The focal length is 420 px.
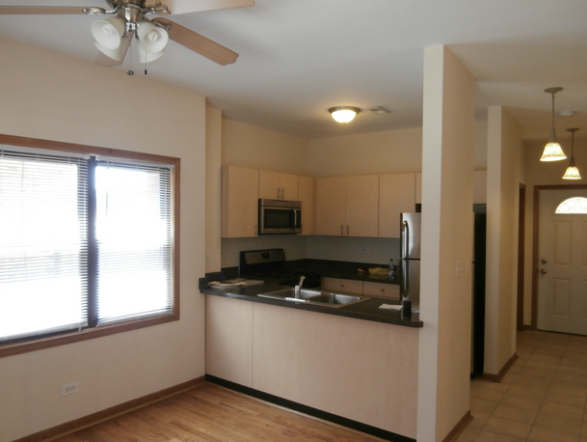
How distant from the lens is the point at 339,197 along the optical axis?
17.5 feet

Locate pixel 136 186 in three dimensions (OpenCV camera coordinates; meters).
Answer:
(-1.30, -0.28, 3.47)

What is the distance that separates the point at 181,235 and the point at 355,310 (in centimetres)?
171

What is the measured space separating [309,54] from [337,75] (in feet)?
1.58

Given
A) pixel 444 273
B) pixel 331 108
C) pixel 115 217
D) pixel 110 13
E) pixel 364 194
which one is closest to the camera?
pixel 110 13

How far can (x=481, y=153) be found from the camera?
4.60 m

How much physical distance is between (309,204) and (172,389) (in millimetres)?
2768

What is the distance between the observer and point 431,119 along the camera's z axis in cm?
276

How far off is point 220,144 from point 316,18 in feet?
7.27

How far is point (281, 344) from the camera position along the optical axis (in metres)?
3.49

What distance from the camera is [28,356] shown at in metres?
2.85

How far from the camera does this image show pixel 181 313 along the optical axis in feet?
12.6

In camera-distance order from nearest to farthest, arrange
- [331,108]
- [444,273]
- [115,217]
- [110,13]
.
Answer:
[110,13] < [444,273] < [115,217] < [331,108]

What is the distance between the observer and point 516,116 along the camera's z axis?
443 centimetres

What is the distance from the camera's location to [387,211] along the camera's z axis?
16.1ft

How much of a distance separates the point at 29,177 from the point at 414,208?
3.64m

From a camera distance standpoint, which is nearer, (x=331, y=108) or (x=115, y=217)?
(x=115, y=217)

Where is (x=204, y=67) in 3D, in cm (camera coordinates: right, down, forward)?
(-66, -115, 315)

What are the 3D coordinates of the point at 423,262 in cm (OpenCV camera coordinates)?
(86, 28, 277)

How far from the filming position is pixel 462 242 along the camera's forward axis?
3116mm

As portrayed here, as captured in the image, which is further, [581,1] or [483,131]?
[483,131]

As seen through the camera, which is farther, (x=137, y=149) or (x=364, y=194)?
(x=364, y=194)

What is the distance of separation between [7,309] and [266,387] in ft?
6.63
